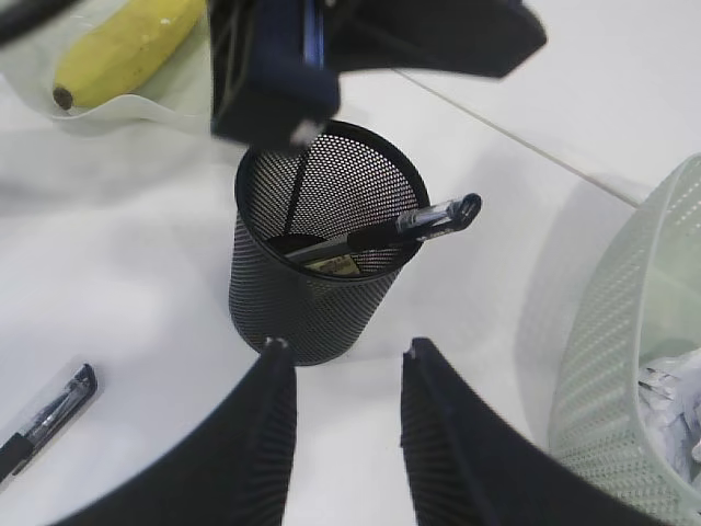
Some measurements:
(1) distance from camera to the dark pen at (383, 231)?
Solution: 225 millimetres
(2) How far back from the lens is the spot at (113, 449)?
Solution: 247 millimetres
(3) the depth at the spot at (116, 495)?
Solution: 66 millimetres
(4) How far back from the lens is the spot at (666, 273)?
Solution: 374 millimetres
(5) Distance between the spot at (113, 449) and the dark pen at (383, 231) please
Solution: 159 millimetres
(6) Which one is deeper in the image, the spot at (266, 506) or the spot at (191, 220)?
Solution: the spot at (191, 220)
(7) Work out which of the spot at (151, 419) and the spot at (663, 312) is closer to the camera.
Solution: the spot at (151, 419)
